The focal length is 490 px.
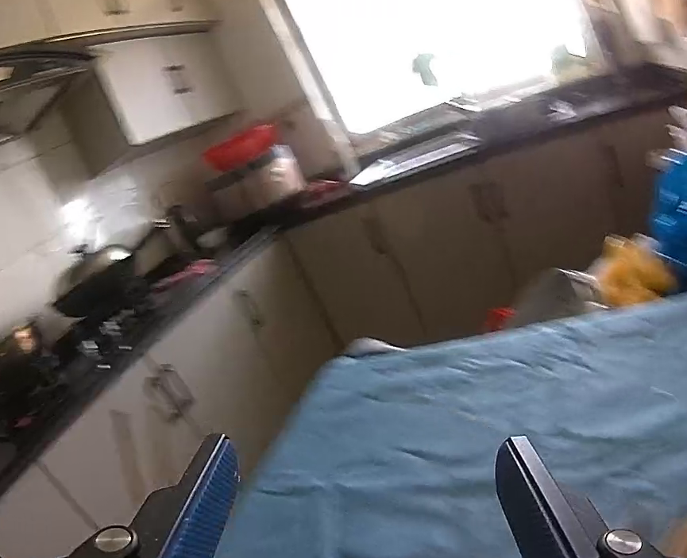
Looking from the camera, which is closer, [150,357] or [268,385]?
[150,357]

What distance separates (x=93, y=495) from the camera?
874 mm

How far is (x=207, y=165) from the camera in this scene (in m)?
2.247

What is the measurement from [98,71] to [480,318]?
158.5 cm

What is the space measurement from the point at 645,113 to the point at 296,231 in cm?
119.4

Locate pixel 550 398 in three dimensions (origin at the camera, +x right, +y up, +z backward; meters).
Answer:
(0.194, -0.110, -0.417)

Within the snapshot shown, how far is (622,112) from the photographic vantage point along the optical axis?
1.138 m

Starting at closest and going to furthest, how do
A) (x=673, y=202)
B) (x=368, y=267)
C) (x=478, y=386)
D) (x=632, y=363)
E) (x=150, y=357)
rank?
(x=632, y=363) → (x=478, y=386) → (x=673, y=202) → (x=150, y=357) → (x=368, y=267)

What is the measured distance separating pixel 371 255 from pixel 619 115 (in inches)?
35.94

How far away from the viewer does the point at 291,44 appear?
1.974 m

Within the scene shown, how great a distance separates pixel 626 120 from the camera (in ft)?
3.746

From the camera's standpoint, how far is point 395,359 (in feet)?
1.999

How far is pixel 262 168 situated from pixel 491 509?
1491 millimetres

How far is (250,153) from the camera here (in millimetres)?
1961

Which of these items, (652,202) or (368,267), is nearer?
(652,202)

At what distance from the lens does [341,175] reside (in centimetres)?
197.4

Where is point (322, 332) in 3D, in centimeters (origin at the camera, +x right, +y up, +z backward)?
(-7.7, -19.9, -180.0)

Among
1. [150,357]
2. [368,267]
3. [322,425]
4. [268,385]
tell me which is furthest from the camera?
[368,267]

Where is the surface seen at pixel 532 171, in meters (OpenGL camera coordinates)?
(0.541, 0.320, -1.315)

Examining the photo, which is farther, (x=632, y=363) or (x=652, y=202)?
(x=652, y=202)

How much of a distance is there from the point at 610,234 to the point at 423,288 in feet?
2.103

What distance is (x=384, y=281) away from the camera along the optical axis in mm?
1669

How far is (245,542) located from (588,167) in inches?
50.55
